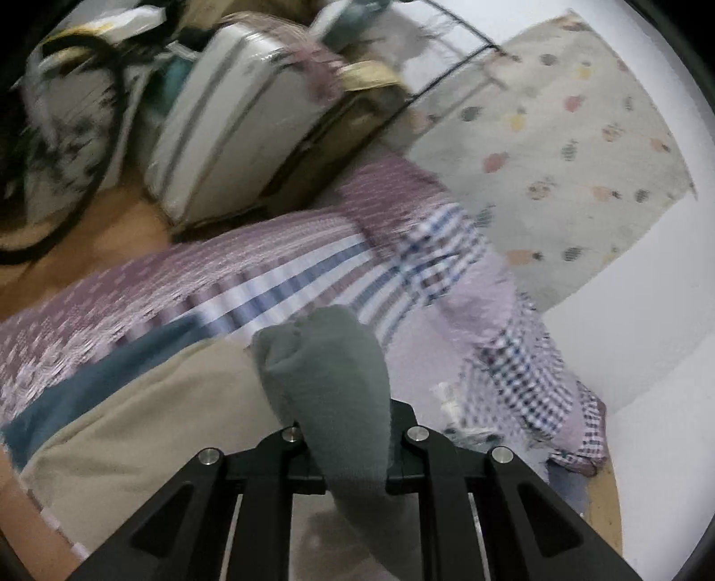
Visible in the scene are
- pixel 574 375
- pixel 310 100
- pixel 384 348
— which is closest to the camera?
pixel 384 348

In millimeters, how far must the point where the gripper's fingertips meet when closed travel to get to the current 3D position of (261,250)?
337

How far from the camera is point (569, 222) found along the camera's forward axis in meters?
0.94

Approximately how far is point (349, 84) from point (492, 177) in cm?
72.7

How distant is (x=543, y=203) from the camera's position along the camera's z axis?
966 millimetres

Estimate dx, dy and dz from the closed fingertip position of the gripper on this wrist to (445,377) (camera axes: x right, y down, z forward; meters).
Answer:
(0.235, 0.133, 0.518)

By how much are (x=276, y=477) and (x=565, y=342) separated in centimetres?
162.7

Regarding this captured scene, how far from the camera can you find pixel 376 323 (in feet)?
1.81

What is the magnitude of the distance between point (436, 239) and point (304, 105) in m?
0.57

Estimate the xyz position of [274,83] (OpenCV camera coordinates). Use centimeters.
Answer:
(-19.6, -57.2, 49.5)

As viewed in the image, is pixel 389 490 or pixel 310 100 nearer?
pixel 389 490

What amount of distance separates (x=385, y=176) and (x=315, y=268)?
0.47 meters

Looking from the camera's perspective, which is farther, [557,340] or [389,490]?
[557,340]

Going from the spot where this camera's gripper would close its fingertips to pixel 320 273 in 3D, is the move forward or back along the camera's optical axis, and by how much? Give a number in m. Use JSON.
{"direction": "forward", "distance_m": 0.368}

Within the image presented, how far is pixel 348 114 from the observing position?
85.4 cm

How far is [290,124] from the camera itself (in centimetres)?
70.5

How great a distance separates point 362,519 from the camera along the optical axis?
0.07 m

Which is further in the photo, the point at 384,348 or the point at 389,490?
the point at 384,348

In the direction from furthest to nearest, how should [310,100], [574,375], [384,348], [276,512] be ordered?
[574,375], [310,100], [384,348], [276,512]

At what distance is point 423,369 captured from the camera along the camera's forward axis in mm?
593

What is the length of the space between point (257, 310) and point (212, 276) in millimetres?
75

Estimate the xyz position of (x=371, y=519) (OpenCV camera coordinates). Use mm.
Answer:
(6, 67, 70)

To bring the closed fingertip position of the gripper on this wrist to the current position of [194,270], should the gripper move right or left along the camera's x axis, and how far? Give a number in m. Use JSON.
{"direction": "left", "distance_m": 0.197}

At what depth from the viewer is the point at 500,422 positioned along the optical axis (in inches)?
30.10

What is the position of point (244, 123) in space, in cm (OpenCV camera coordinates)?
(-28.8, -50.1, 57.1)

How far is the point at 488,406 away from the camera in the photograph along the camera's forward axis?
755 millimetres

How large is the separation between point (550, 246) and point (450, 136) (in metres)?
0.69
